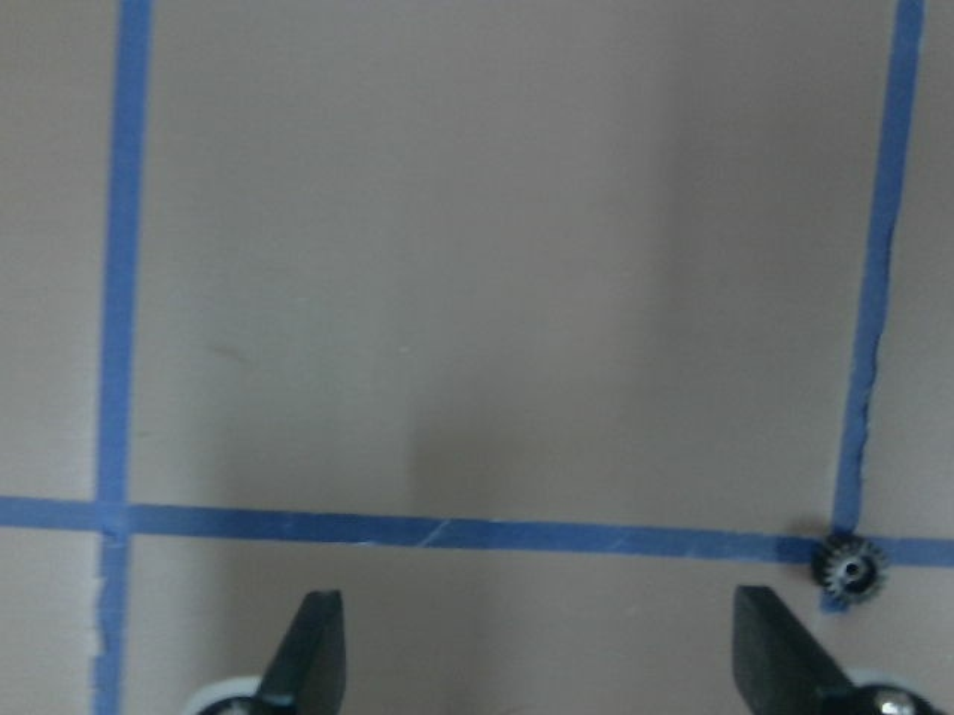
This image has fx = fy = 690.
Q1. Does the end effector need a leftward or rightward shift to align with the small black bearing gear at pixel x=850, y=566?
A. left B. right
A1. B

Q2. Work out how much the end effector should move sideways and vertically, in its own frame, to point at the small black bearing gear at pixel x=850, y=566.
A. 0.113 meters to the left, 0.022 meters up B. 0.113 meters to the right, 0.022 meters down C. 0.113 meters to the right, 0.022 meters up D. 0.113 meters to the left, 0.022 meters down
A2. B

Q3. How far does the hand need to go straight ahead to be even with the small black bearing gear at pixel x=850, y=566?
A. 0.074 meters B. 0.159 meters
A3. A

